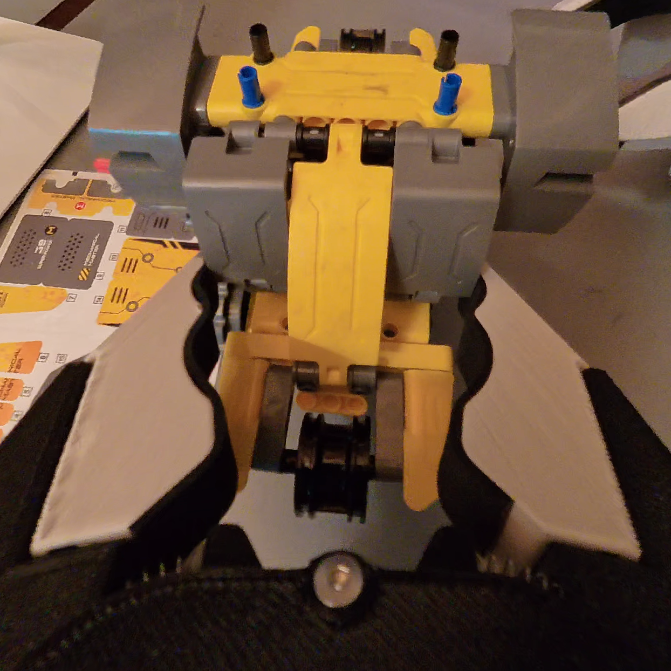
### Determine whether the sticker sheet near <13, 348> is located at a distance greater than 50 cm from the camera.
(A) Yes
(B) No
B

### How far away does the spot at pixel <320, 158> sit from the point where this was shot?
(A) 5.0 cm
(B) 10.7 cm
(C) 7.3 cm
B

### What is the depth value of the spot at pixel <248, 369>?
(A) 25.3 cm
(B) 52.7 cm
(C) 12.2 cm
C

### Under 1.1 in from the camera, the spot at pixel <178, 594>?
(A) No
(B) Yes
A

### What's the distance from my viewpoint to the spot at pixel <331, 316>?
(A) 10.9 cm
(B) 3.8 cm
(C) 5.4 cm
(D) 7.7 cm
A

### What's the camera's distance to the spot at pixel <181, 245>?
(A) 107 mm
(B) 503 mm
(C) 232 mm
C

